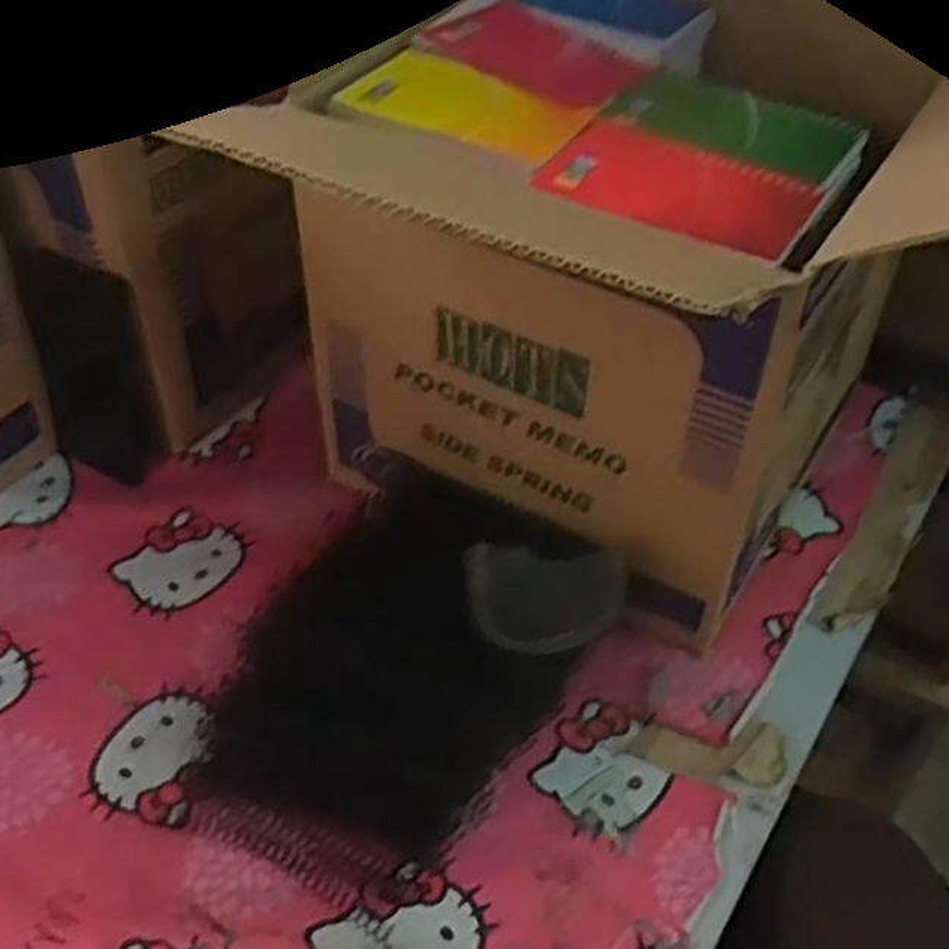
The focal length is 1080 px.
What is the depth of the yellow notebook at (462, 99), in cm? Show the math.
Endpoints: (358, 78), (573, 137)
Actual size ≈ 12.5 cm
Apparent size = √((573 - 358)² + (137 - 78)²) = 223 px
Distance = focal length × actual size / apparent size = 1080 × 12.5 / 223 = 60.5 cm
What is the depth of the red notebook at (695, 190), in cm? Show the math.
Endpoints: (563, 152), (805, 230)
Actual size ≈ 13.1 cm
Apparent size = √((805 - 563)² + (230 - 152)²) = 254 px
Distance = focal length × actual size / apparent size = 1080 × 13.1 / 254 = 55.7 cm
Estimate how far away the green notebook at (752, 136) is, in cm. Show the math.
Endpoints: (620, 94), (847, 157)
Actual size ≈ 13.2 cm
Apparent size = √((847 - 620)² + (157 - 94)²) = 236 px
Distance = focal length × actual size / apparent size = 1080 × 13.2 / 236 = 60.4 cm
